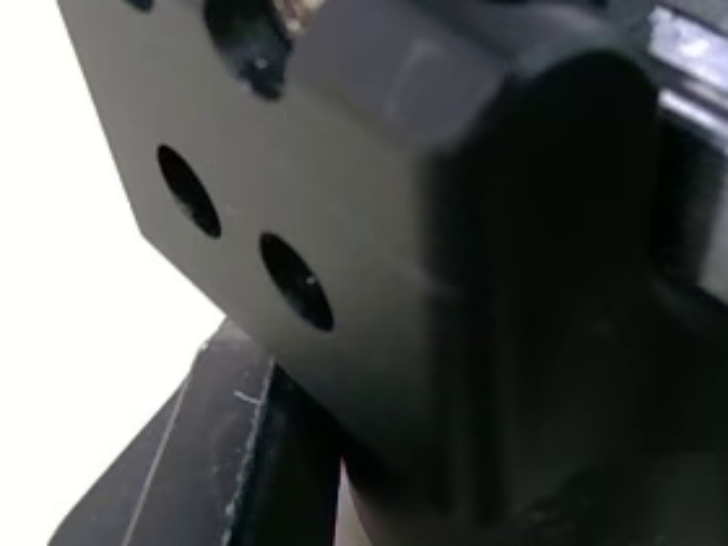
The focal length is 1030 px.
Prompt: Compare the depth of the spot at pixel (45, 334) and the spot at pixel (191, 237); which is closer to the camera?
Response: The spot at pixel (191, 237), it seems.

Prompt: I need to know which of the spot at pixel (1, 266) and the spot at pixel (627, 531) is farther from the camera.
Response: I'd go with the spot at pixel (1, 266).

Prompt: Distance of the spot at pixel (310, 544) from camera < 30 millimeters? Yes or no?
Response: No

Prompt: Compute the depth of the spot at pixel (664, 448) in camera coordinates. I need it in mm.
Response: Around 61 millimeters.

